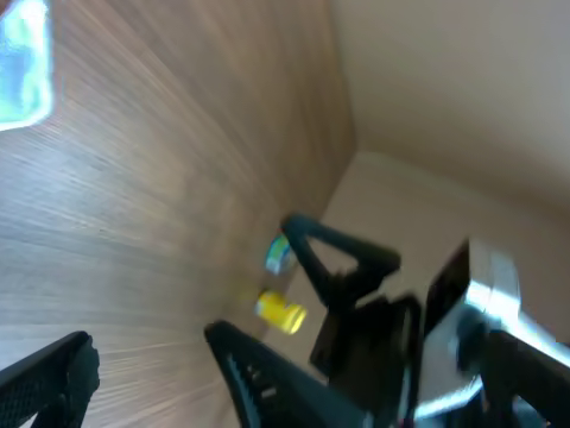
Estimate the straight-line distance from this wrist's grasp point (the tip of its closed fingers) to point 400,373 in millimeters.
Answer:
114

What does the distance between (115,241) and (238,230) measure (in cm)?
22.4

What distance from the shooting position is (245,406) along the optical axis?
0.583 feet

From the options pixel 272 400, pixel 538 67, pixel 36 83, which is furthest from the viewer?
pixel 538 67

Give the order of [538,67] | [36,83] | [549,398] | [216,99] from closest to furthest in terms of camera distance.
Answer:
[549,398], [36,83], [216,99], [538,67]

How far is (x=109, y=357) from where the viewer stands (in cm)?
40.8

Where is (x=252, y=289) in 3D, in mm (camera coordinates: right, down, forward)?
(-60, 137, 703)

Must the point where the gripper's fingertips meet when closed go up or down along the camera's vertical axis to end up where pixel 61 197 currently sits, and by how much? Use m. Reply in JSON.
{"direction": "up", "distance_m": 0.046}

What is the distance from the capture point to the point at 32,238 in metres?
0.274

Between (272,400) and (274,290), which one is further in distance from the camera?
(274,290)

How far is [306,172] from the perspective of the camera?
2.336ft

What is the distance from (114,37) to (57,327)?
239 millimetres

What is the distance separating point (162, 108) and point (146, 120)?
1.9cm

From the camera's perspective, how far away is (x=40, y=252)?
0.284 meters

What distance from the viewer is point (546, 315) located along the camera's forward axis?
78.6 cm

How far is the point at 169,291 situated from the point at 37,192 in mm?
228

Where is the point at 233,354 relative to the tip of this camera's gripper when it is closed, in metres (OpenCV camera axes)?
(-0.024, 0.029, 0.077)

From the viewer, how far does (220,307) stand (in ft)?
2.003

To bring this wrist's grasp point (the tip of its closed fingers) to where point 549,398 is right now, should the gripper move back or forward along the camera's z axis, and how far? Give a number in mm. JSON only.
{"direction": "back", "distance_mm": 26}

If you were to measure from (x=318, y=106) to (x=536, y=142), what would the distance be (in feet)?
1.178

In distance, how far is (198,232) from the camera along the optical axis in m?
0.467

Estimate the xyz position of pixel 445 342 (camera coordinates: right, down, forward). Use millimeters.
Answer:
(74, 59, 175)

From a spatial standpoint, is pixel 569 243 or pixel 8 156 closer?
pixel 8 156

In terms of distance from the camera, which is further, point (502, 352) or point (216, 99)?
point (216, 99)

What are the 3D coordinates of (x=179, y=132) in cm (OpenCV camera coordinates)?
(-9.9, -7.7, 36.5)

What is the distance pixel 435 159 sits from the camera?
830 mm

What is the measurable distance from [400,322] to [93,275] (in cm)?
26.6
